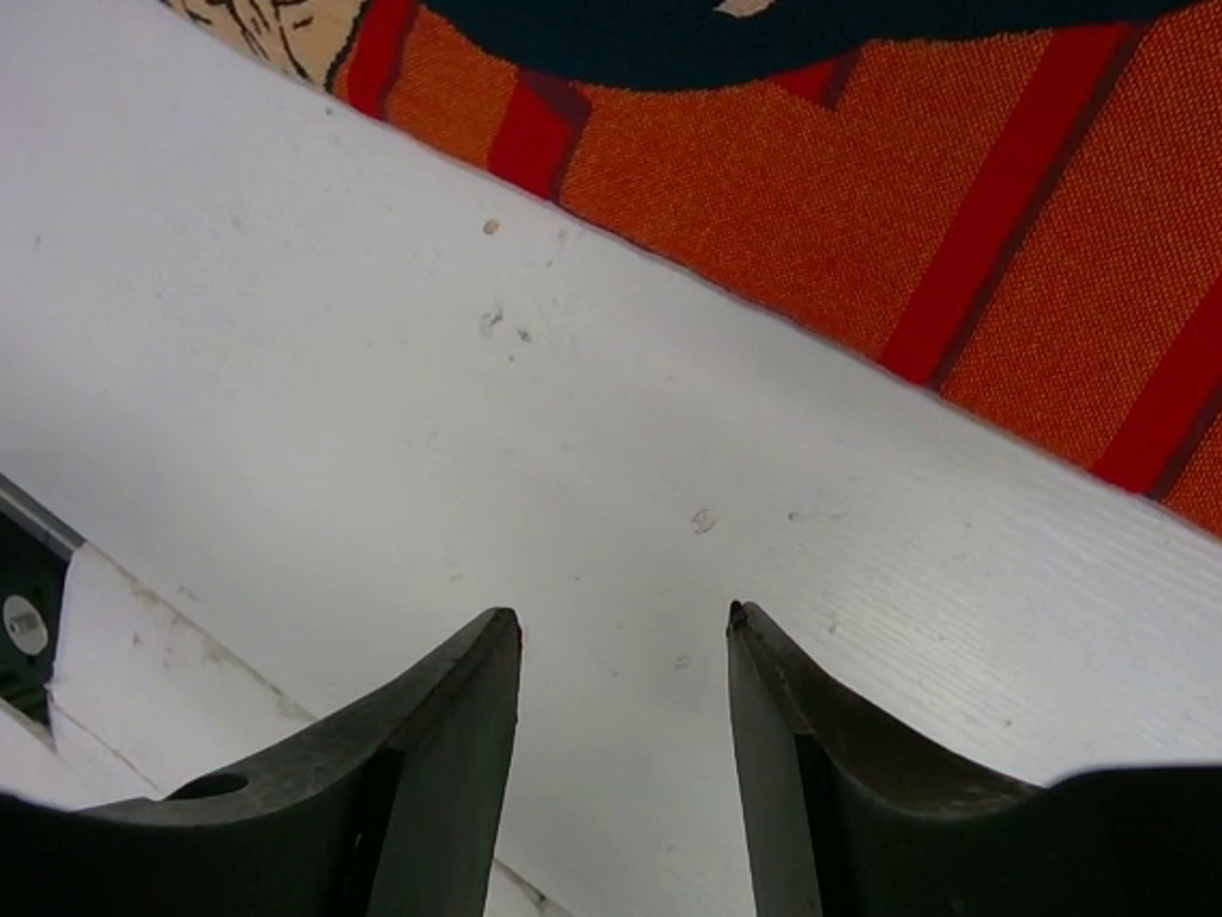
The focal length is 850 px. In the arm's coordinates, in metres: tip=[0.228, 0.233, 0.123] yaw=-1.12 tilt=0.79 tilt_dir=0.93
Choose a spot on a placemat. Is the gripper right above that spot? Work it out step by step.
Placemat: at (993, 185)
Spot straight below the gripper: (782, 520)
Gap right in the picture ≈ 0.051 m
Gap up in the picture ≈ 0.082 m
Picture right, in the arm's axes = (cos(yaw), sin(yaw)) = (cos(-1.12), sin(-1.12)) = (0.436, -0.900)
Picture up, in the arm's axes = (-sin(yaw), cos(yaw)) = (0.900, 0.436)
Move = gap right × picture right + gap up × picture up = 0.051 × (0.436, -0.900) + 0.082 × (0.900, 0.436) = (0.096, -0.010) m
Target = tip + move = (0.228, 0.233) + (0.096, -0.010) = (0.324, 0.223) m
Length of the move = √(0.096² + (-0.010)²) = 0.097 m
Lined up (within 0.02 m)? 0.097 ≥ 0.02, so no
